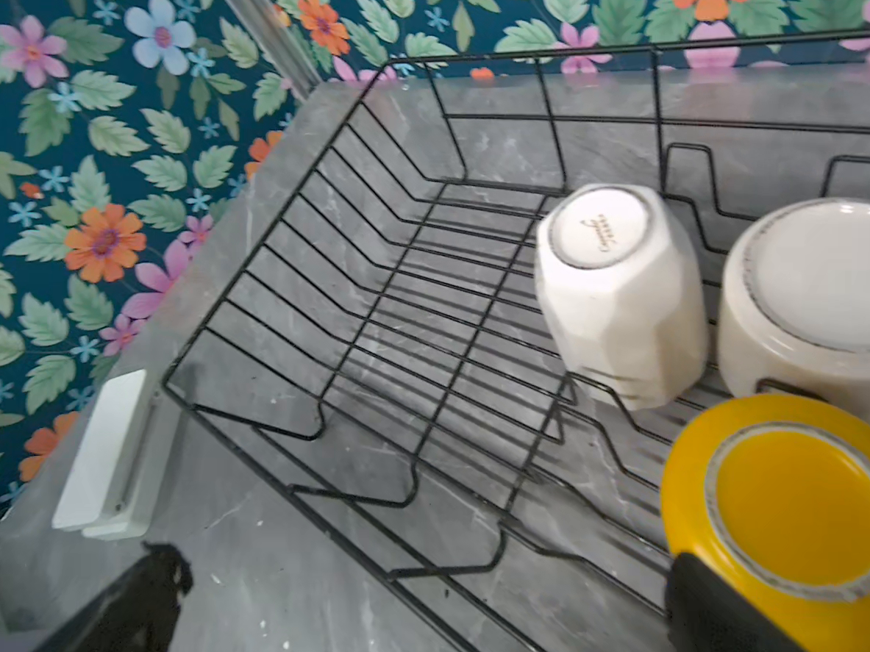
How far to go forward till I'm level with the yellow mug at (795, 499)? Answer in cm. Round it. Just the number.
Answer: 5
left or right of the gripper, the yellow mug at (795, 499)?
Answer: right
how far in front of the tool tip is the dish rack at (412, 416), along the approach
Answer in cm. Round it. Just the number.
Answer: 24
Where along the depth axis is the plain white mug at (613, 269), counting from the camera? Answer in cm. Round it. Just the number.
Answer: 22
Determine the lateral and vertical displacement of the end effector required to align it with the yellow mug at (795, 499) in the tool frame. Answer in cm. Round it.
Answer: right by 13; down by 4
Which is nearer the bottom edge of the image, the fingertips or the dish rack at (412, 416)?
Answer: the fingertips
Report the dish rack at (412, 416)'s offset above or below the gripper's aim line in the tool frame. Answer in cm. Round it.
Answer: down by 17
